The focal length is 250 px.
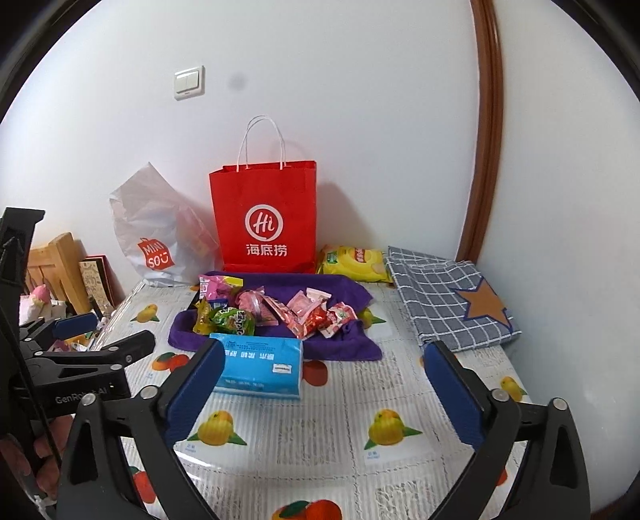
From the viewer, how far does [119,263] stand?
0.676 m

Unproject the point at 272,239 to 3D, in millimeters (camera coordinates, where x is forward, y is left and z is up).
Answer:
(528, 114, 71)

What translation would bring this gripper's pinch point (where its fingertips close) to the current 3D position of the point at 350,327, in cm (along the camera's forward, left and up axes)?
(29.6, -4.4, -6.1)

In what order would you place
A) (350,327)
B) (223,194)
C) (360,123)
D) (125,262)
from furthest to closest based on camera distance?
(125,262), (360,123), (223,194), (350,327)

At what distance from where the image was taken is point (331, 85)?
0.466m

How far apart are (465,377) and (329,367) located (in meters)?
0.337

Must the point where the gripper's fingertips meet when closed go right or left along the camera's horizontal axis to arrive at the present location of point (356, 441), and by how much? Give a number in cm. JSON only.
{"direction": "right", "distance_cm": 4.2}

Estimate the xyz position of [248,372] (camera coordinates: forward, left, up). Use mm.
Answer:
(310, 105, -139)

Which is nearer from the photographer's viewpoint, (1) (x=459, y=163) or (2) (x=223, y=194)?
(2) (x=223, y=194)

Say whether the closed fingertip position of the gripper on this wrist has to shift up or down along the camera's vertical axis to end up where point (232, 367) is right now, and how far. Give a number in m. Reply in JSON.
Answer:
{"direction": "down", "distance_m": 0.098}

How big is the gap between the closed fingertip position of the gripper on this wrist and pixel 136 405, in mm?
98

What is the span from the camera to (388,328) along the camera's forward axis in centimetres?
46.5

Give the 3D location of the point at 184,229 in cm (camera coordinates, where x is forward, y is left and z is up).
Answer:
(49.1, 32.0, 9.9)

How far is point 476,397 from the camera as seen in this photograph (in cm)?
6.6

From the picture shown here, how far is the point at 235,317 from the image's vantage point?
0.394 metres

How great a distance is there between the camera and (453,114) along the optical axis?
1.630 feet

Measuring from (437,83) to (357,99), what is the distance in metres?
0.231

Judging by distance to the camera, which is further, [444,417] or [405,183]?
[405,183]

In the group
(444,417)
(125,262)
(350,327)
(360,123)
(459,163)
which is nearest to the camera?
(444,417)

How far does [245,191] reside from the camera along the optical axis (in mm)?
468

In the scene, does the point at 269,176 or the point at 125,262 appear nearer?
the point at 269,176

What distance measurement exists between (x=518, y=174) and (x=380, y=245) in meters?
0.441

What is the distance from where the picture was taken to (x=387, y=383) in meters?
0.361

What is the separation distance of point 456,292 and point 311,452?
18.91 inches

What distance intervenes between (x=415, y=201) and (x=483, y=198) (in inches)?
8.22

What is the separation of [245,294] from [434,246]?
1.819ft

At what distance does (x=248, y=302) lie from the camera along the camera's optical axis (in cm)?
44.3
